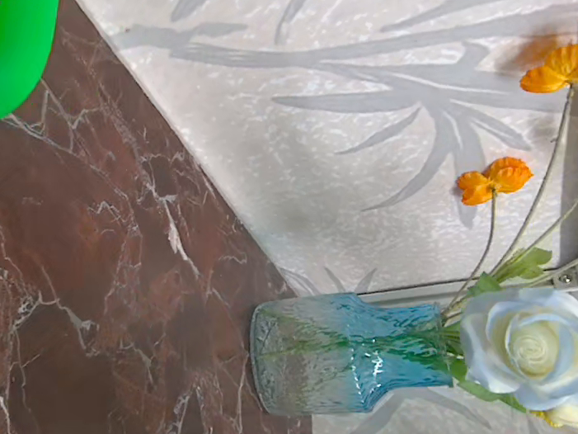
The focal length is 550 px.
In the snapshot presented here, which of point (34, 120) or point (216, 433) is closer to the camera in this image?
point (34, 120)

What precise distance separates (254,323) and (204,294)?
12.8 cm

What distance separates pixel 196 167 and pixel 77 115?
202 mm

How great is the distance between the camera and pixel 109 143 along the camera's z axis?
0.41m

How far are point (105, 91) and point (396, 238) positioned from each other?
1.670ft

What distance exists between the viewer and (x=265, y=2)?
0.47 m

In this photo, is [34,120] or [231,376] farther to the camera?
[231,376]

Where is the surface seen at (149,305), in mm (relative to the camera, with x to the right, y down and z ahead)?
(-112, 66, 425)

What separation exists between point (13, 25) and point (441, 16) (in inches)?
15.68

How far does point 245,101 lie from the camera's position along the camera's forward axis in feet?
1.85

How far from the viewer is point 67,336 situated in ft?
1.05

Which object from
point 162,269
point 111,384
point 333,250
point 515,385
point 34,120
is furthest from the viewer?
point 333,250

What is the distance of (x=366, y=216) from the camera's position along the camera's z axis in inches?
30.24

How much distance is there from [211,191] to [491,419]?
1.732 feet

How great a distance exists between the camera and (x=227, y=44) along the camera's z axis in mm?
502

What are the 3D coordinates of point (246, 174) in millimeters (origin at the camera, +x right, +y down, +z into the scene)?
(-56, -47, 666)

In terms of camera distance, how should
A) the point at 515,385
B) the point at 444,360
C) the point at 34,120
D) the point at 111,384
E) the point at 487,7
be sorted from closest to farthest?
1. the point at 34,120
2. the point at 111,384
3. the point at 515,385
4. the point at 487,7
5. the point at 444,360

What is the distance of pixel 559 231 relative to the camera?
817mm

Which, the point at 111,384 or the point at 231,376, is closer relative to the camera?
the point at 111,384

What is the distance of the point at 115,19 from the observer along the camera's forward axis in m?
0.46

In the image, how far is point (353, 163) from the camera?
0.67m

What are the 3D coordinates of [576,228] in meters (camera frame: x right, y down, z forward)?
(0.345, 0.014, 0.801)

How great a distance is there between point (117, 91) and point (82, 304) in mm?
176
